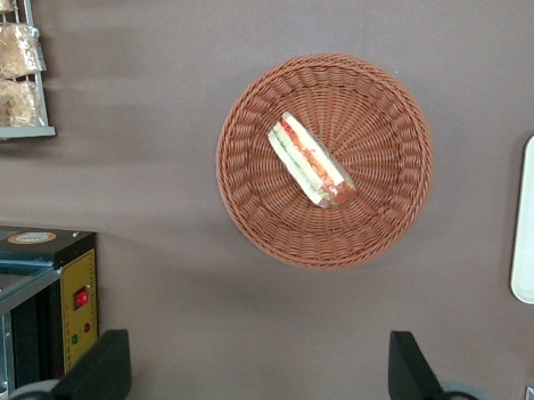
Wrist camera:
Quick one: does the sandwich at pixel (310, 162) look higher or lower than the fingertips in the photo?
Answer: Higher.
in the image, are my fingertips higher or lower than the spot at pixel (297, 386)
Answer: Higher.
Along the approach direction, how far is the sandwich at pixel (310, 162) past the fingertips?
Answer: 397 mm.
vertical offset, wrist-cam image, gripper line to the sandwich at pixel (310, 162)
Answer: Up 29 mm.
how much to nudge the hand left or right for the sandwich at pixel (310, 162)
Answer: Right 33 mm.
